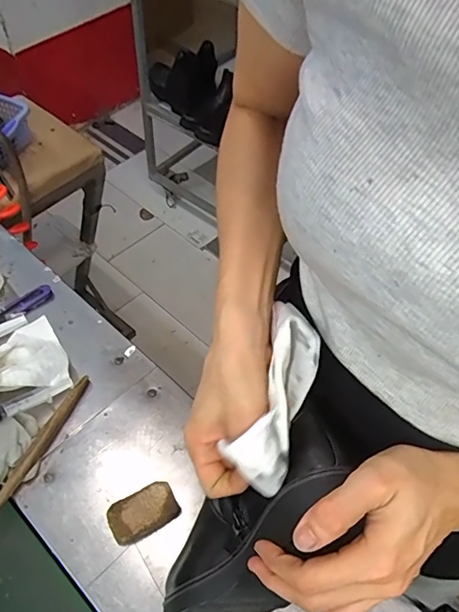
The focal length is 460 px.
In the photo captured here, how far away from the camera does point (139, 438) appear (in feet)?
1.709

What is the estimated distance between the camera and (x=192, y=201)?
2041 millimetres

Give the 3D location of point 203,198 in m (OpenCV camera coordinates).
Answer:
(-0.125, -0.464, 2.121)

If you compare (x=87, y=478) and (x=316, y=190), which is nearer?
(x=316, y=190)

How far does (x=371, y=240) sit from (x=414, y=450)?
5.60 inches

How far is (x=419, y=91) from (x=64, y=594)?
1.646 feet

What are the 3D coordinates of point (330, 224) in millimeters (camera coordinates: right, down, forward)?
(46, -36, 226)

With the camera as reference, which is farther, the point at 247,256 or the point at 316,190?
the point at 247,256

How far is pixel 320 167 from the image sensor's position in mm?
225

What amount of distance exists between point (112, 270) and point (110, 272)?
13mm

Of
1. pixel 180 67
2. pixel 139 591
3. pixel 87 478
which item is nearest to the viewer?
pixel 139 591

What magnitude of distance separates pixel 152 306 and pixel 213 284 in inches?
9.65

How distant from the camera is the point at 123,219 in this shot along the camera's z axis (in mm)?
1935

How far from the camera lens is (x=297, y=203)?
0.784 ft

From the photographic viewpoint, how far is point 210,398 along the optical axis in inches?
12.08

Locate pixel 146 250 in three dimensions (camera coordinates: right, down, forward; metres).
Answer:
(-0.338, -0.217, 1.876)

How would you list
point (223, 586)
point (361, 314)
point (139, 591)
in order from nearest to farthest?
point (361, 314)
point (223, 586)
point (139, 591)

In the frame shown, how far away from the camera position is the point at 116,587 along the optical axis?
1.381 ft

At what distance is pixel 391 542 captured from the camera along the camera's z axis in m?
0.245

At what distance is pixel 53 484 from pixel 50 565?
0.274 ft

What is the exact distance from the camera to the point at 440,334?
0.210 metres

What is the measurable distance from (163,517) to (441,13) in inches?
17.62
